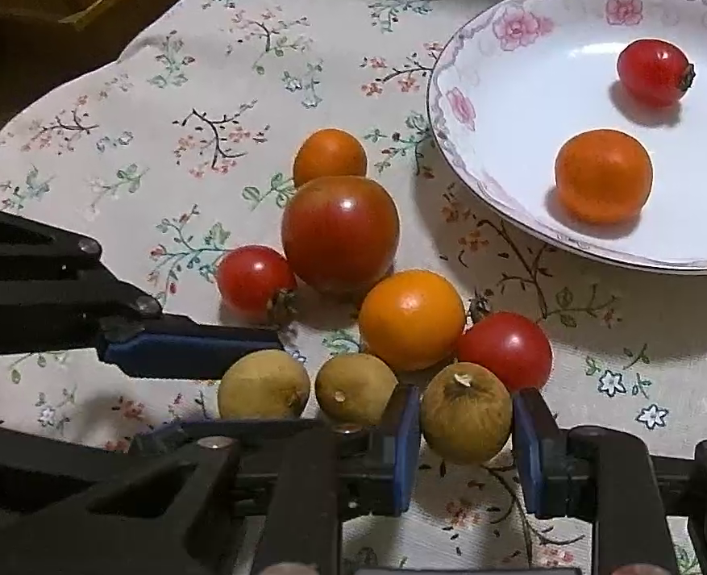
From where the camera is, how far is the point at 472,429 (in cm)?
13.8

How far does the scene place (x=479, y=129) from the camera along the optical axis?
0.239 m

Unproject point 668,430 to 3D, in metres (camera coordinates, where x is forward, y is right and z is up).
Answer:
(0.167, 0.097, -0.046)

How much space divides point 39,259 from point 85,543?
0.385ft

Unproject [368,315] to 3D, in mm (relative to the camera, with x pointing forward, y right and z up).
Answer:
(191, 5, -9)

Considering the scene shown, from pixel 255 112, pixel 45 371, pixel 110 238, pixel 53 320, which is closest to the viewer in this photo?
pixel 53 320

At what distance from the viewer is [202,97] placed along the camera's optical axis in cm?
31.7

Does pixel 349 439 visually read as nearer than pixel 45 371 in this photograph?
Yes

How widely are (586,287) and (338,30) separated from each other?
0.220 m

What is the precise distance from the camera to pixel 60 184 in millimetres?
299

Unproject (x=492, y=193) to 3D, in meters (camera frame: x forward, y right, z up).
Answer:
(0.198, 0.047, 0.032)

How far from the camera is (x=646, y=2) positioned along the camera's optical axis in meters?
0.254

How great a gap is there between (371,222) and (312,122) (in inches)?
4.22

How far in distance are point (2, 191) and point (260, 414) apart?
9.65 inches

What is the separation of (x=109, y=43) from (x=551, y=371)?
0.868 meters

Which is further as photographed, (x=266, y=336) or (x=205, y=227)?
(x=205, y=227)

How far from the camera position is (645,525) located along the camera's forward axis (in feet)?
0.211

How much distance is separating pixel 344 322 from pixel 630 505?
0.155 m

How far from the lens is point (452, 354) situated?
19.0 centimetres

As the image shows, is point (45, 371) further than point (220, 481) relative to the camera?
Yes

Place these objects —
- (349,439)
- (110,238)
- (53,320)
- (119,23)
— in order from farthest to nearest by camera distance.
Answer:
(119,23), (110,238), (53,320), (349,439)

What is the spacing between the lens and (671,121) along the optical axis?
0.760 feet

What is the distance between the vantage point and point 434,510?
17.4 centimetres
